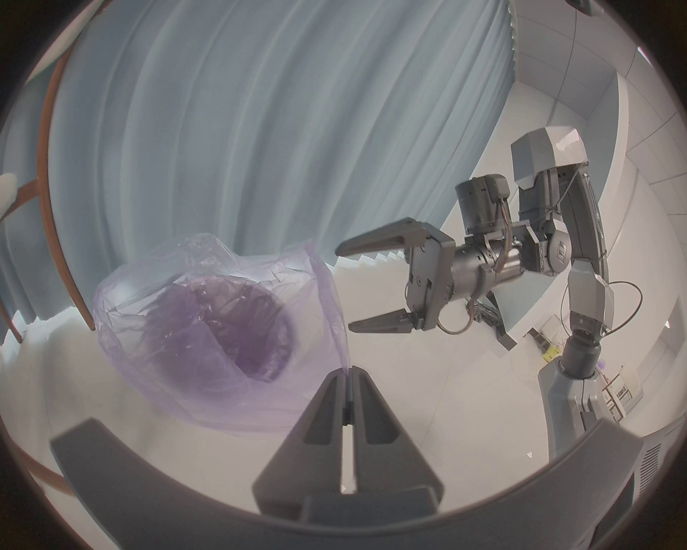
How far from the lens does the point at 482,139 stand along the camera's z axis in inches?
49.88

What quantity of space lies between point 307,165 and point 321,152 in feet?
0.203

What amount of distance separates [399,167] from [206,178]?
790mm

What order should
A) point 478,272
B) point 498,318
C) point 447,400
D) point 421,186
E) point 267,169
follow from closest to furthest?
point 478,272 → point 267,169 → point 447,400 → point 421,186 → point 498,318

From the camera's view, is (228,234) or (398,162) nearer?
(228,234)

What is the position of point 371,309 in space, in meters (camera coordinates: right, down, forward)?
(0.129, 0.155, 0.817)

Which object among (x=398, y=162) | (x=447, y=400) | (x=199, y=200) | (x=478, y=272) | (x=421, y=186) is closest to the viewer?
(x=478, y=272)

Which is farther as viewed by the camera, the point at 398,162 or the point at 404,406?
the point at 398,162

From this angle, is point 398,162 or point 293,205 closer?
point 293,205

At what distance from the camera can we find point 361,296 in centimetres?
87.0

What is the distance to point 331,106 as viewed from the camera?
41.9cm

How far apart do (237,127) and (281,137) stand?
13.6 cm

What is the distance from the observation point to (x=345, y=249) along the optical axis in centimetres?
14.0

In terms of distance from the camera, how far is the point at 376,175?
2.267ft

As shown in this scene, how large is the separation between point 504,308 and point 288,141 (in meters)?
1.854

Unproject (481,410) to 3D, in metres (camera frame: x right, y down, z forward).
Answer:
(0.588, 0.572, 0.550)

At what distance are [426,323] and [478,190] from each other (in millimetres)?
137

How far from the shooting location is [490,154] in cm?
148.1

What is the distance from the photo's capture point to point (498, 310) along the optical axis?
4.420 ft

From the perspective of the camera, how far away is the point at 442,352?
75.9 cm

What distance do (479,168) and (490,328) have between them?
67.31 inches

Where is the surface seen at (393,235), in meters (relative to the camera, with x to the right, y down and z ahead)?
(0.038, -0.030, 0.133)

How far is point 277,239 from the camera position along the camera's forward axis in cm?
54.9
